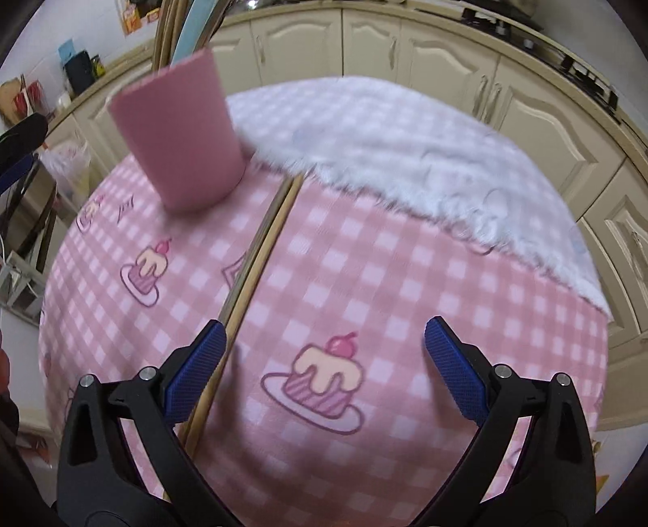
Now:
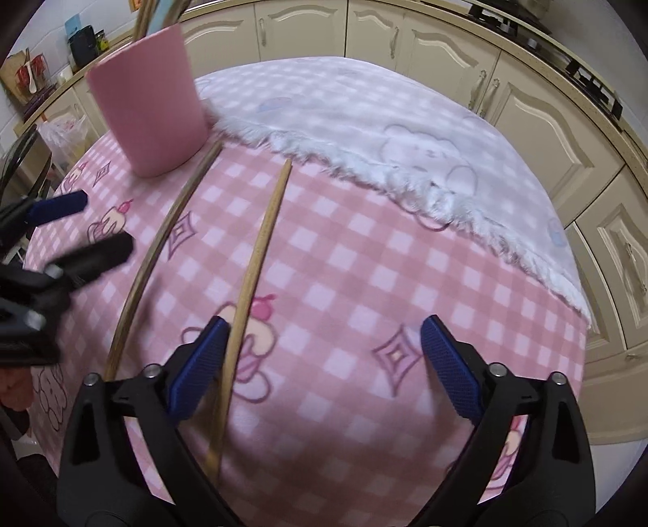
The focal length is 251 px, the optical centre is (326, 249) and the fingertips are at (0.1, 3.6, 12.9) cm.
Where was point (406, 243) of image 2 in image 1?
[461, 269]
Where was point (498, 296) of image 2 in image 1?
[536, 306]
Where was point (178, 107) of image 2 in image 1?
[214, 139]
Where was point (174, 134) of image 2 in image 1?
[214, 168]
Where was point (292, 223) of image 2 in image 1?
[358, 259]
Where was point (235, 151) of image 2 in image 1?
[281, 185]
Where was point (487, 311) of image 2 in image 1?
[530, 322]
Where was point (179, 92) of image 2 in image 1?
[213, 123]
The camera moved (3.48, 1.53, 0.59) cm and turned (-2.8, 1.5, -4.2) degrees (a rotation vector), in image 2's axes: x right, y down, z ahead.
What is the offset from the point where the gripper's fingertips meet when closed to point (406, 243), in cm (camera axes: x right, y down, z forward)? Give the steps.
Same point in image 1: (461, 269)
Lens distortion: too large to triangulate
Estimated depth: about 13.7 cm
Right of the camera = (x - centre x) * depth / focal length = (406 - 326) * 13.7 / 251 = 4.4 cm
Down from the camera = (y - centre y) * depth / focal length = (243 - 249) * 13.7 / 251 = -0.3 cm
Offset = (right, down, depth) - fingertips = (4.4, -0.3, 13.7) - (0.1, 3.6, 12.9) = (4.3, -3.9, 0.8) cm
Would the fingertips close on that exact spot? no
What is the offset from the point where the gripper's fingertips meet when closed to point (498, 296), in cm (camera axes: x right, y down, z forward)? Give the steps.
Same point in image 1: (536, 306)
Lens distortion: too large to triangulate
Estimated depth: about 12.1 cm
Right of the camera: about 10.2 cm
Down from the camera: about 2.8 cm
Offset = (right, down, depth) - fingertips = (10.2, 2.8, 12.1) - (0.1, 3.6, 12.9) = (10.1, -0.8, -0.8) cm
Would the fingertips close on that exact spot? no
